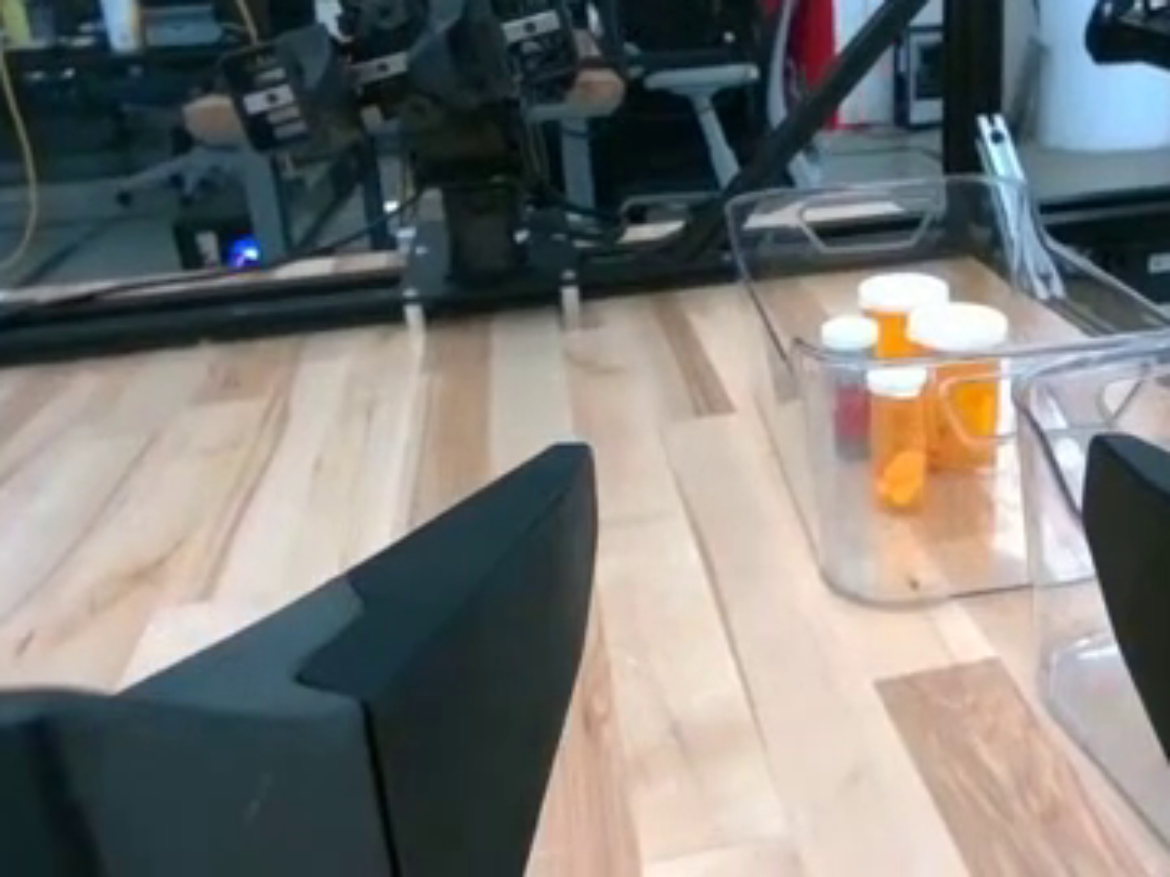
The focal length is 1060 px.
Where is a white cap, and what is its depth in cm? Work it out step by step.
Position in the image: (947, 326)
Opposite edges: (908, 328), (1009, 328)
Size in the image = 1009 − 908 = 101 px
Real size ≈ 4.5 cm
Distance = focal length × real size / size in the image = 1060 × 4.5 / 101 = 47.2 cm
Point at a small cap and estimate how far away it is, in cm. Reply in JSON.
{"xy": [846, 329], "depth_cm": 50.3}
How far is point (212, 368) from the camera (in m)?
0.67
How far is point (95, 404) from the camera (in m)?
0.63
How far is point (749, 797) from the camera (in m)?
0.32
